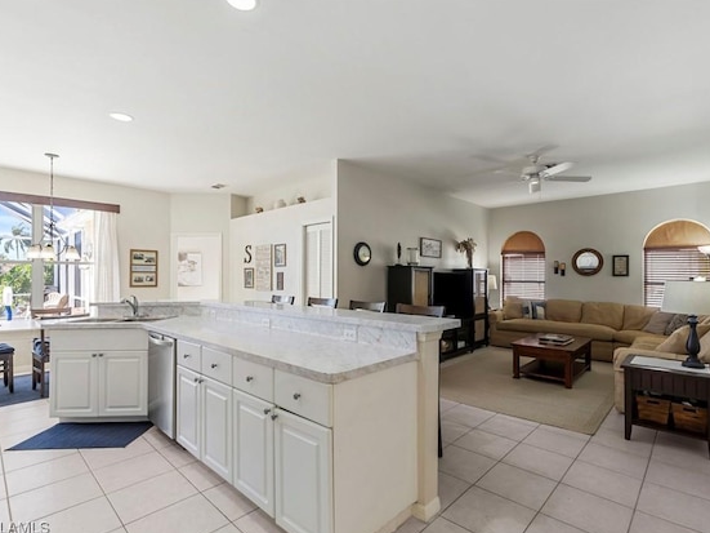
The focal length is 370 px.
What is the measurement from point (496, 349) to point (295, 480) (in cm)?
552

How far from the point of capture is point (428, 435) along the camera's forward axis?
7.00 ft

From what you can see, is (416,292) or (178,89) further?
(416,292)

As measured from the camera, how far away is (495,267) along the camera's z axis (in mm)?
7901

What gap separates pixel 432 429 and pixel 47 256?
5221 millimetres

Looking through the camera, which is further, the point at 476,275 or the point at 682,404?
the point at 476,275

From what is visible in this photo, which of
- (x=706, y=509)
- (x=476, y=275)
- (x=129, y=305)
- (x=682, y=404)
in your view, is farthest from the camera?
(x=476, y=275)

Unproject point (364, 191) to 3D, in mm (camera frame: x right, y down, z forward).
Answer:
(134, -1016, 5105)

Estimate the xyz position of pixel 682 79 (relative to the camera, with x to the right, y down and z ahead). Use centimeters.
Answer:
(243, -138, 266)

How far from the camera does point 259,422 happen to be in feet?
6.69

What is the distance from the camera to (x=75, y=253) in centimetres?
525

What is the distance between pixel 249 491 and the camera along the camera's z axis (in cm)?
212

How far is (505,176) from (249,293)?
4528 mm

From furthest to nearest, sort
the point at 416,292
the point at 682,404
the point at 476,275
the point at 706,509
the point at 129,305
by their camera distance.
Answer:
the point at 476,275 → the point at 416,292 → the point at 129,305 → the point at 682,404 → the point at 706,509

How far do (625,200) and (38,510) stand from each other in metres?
8.17

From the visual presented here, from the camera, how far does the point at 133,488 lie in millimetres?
2451

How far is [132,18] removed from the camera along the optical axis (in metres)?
2.21

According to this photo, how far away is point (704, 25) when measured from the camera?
82.4 inches

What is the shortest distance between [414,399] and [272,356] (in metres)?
0.82

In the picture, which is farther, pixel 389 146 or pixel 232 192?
pixel 232 192

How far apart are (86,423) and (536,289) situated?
24.2 feet

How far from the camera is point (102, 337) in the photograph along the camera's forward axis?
339 cm

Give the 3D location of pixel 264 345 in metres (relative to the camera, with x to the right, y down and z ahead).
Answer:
(-0.56, 0.49, 2.36)
